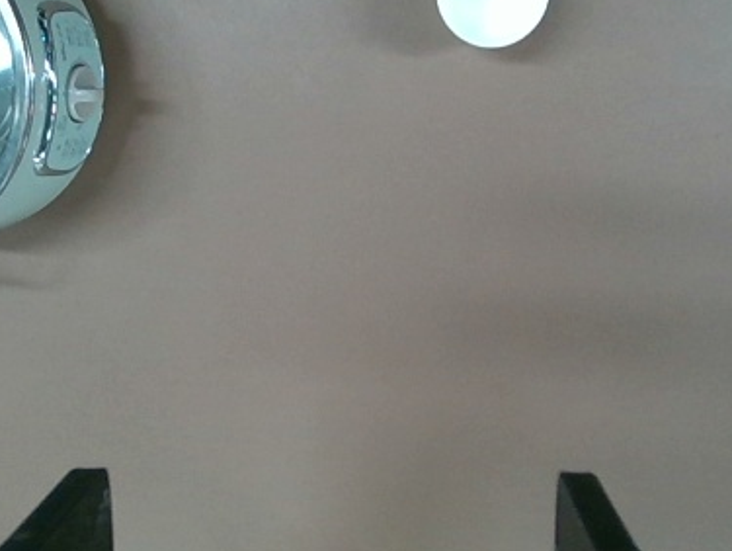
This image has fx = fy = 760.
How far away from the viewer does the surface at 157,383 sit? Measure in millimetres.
The depth is 672 mm.
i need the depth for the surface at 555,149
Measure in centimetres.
It's 60.6 cm away.
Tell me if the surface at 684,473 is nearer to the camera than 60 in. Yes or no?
Yes.
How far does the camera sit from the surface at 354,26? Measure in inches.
It's about 23.2 in away.
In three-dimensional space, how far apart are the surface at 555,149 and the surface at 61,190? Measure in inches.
Roughly 15.5 in.
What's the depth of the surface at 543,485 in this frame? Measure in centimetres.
67.9 cm, roughly.
